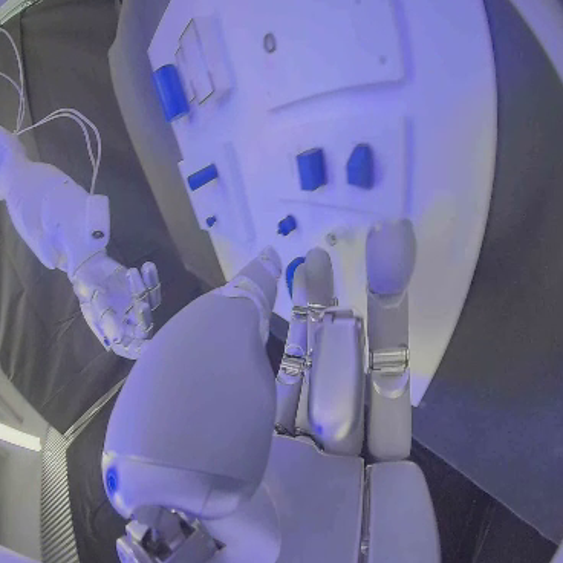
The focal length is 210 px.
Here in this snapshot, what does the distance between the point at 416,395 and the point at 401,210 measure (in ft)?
0.509

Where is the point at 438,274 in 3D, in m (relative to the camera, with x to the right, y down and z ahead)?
(0.110, -0.007, 0.126)

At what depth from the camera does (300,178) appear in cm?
14.8

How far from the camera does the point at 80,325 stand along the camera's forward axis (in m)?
0.795

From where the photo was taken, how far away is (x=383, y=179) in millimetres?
124

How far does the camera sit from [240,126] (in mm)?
193

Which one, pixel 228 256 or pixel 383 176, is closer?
pixel 383 176

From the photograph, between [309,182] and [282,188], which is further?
[282,188]

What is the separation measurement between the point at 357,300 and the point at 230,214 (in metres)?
0.181

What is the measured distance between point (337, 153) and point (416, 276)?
90 mm

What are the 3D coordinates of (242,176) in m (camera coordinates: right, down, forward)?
(-0.043, -0.098, 0.229)

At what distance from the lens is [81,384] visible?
81.8 centimetres

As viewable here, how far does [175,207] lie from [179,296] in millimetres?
813

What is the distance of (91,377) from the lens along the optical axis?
33.87 inches

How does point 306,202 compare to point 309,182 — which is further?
point 306,202

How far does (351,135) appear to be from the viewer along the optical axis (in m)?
0.126

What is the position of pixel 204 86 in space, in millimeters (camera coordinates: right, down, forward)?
(-71, -160, 169)

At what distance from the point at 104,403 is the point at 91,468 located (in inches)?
14.56

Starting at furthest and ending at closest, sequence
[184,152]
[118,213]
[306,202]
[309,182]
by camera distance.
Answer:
[118,213]
[184,152]
[306,202]
[309,182]

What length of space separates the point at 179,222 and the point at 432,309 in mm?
552

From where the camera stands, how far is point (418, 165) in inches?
4.25

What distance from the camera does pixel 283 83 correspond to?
0.135m

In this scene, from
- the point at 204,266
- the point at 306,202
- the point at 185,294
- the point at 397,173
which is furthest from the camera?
the point at 185,294
